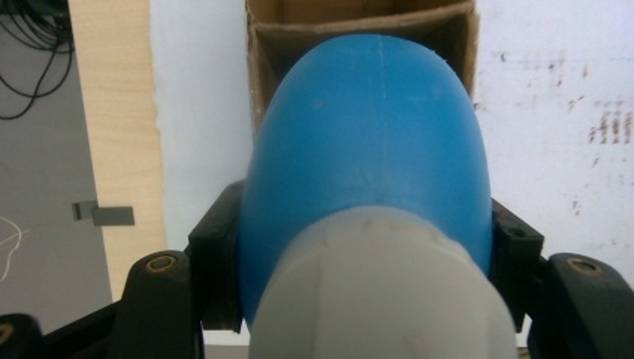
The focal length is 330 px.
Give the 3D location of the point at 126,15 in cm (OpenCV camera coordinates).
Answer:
(-18.6, -15.9, 31.2)

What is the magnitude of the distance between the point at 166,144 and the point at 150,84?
6.4 centimetres

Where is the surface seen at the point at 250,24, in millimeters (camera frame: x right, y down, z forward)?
(-28, -66, 137)

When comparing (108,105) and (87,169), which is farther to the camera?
(87,169)

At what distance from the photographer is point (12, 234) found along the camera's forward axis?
3.548 feet

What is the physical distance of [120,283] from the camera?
370 mm

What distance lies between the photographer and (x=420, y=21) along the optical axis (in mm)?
153

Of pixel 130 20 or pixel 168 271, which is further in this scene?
pixel 130 20

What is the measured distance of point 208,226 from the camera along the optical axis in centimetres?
7.7

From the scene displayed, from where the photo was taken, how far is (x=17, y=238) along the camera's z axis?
1.08 metres

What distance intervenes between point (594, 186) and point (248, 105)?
1.152 ft

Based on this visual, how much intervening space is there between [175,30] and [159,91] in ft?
0.20

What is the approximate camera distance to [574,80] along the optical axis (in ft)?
0.99

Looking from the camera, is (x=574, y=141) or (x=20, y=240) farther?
(x=20, y=240)

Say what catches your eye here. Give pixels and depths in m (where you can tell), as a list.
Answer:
- pale cap (382, 292)
- box (275, 36): 0.148 m
- bench (112, 112): 0.332 m

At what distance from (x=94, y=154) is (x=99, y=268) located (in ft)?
3.21

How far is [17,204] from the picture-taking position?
106.0cm

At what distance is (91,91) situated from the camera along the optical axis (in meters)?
0.33
